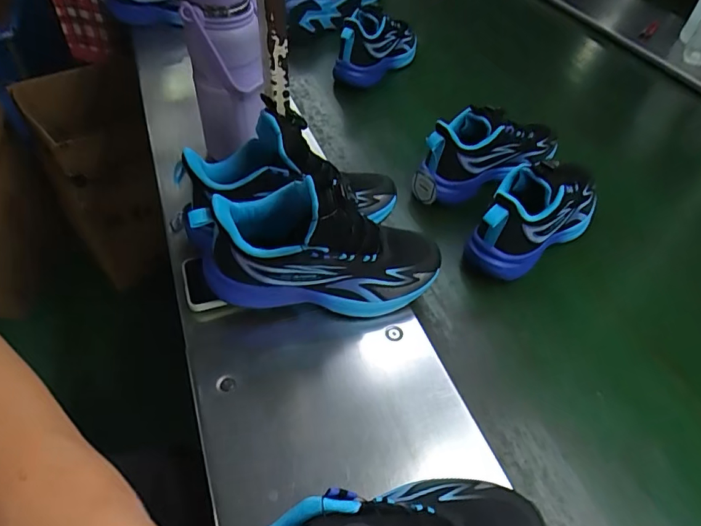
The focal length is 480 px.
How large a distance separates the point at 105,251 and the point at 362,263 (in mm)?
1080

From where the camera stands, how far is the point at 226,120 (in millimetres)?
684

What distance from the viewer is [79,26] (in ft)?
4.082

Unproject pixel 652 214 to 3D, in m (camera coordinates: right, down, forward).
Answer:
(0.741, -0.119, 1.166)

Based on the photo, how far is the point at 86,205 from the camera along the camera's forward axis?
1200mm

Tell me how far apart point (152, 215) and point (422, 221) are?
79.9 centimetres

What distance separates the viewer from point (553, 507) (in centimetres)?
41.2

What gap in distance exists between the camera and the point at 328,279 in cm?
47.6

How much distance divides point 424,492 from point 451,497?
0.77 inches

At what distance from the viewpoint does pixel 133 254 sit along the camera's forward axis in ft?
4.301

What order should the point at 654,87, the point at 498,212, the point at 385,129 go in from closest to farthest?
the point at 498,212 < the point at 385,129 < the point at 654,87

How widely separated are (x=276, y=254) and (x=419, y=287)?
0.167 metres

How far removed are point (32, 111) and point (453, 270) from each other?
1067mm

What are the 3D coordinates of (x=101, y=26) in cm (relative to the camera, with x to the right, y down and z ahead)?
(-63.0, -59.7, 120.2)

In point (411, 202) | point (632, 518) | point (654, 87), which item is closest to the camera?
point (632, 518)

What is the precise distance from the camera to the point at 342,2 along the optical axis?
103.3cm

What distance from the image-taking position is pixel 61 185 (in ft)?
3.697

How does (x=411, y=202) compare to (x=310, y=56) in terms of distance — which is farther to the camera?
(x=310, y=56)

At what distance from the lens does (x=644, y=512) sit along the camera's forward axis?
415 mm

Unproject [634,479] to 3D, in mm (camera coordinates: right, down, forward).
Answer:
(259, 197, 434)

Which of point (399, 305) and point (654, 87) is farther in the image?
point (654, 87)

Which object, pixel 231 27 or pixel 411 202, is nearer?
pixel 231 27

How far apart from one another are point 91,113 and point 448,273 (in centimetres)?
91.9
